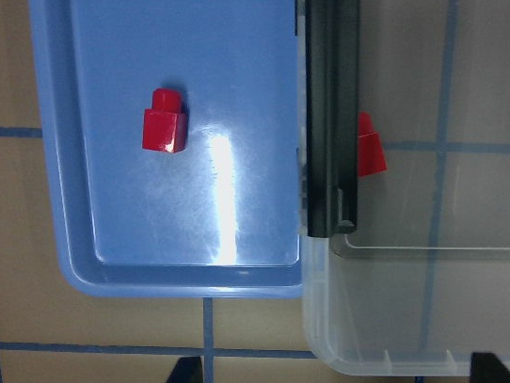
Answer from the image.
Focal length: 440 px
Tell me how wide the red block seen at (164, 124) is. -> Around 3.9 centimeters across.
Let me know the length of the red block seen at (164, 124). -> Approximately 5.8 centimeters.
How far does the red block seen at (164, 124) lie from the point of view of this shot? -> The red block seen at (164, 124) sits about 40.6 centimeters away.
